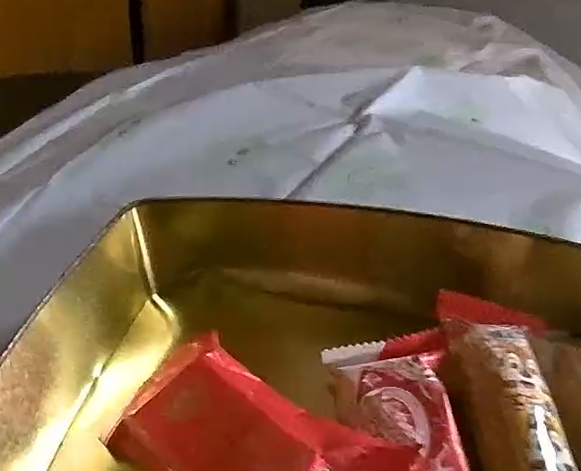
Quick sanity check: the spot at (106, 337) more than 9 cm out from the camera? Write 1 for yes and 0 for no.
1
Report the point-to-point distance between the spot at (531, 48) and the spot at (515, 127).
approx. 35.9 cm
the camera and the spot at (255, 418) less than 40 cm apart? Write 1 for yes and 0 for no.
1
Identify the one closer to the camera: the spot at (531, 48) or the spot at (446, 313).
the spot at (446, 313)
